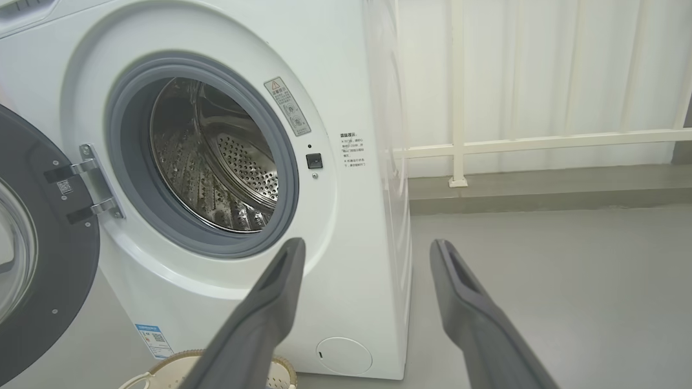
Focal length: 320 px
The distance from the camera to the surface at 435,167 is one hundred forty centimetres.
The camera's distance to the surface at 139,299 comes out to sixty-five centimetres.
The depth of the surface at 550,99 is one hundred eighteen centimetres.
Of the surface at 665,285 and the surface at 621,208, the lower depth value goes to the surface at 665,285.
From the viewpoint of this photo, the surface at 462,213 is one hundred twenty-four centimetres away.
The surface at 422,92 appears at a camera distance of one hundred thirty-one centimetres.
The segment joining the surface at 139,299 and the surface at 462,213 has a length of one hundred seven centimetres.
